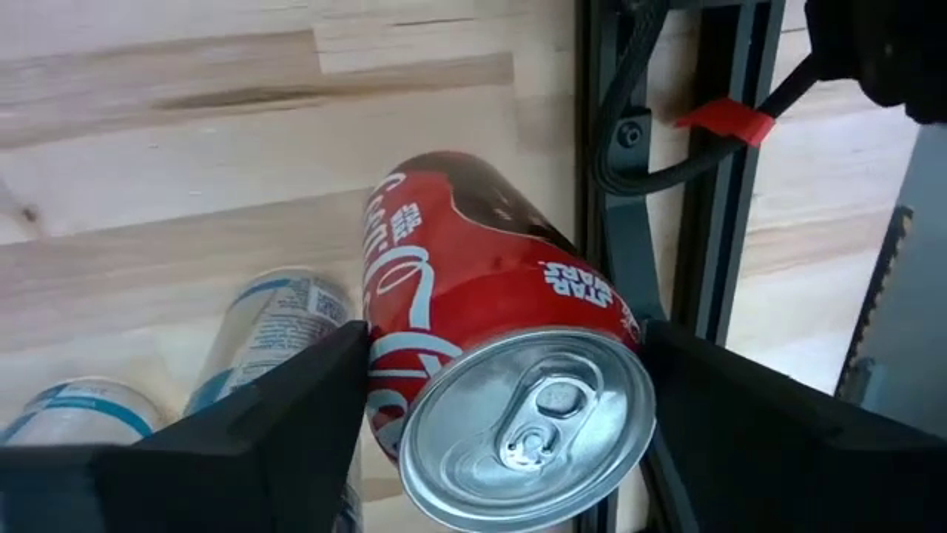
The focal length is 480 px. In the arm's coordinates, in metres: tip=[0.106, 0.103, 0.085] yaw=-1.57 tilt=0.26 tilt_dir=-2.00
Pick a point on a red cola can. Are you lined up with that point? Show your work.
Red cola can: pixel (474, 298)
Where the gripper would land: (516, 344)
Offset right in the picture ≈ -0.013 m
Offset up in the picture ≈ 0.019 m
Picture right, in the arm's axes = (cos(yaw), sin(yaw)) = (cos(-1.57), sin(-1.57)) = (0.001, -1.000)
Picture up, in the arm's axes = (-sin(yaw), cos(yaw)) = (1.000, 0.001)
Move = offset right * picture right + offset up * picture up = -0.013 * (0.001, -1.000) + 0.019 * (1.000, 0.001) = (0.019, 0.013) m
New position = tip + move = (0.106, 0.103) + (0.019, 0.013) = (0.125, 0.116) m
Length of the move = sqrt(0.019^2 + 0.013^2) = 0.023 m
Lined up (within 0.02 m)? 0.023 >= 0.02, so no
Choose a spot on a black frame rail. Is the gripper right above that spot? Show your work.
Black frame rail: pixel (622, 222)
Where the gripper would land: (516, 344)
Offset right in the picture ≈ 0.068 m
Offset up in the picture ≈ -0.006 m (measured parallel to the ground, though from here the point appears above the landing spot)
Picture right, in the arm's axes = (cos(yaw), sin(yaw)) = (cos(-1.57), sin(-1.57)) = (0.001, -1.000)
Picture up, in the arm's axes = (-sin(yaw), cos(yaw)) = (1.000, 0.001)
Move = offset right * picture right + offset up * picture up = 0.068 * (0.001, -1.000) + (-0.006) * (1.000, 0.001) = (-0.006, -0.068) m
New position = tip + move = (0.106, 0.103) + (-0.006, -0.068) = (0.100, 0.035) m
Length of the move = sqrt((-0.006)^2 + (-0.068)^2) = 0.068 m
Lined up (within 0.02 m)? 0.068 >= 0.02, so no
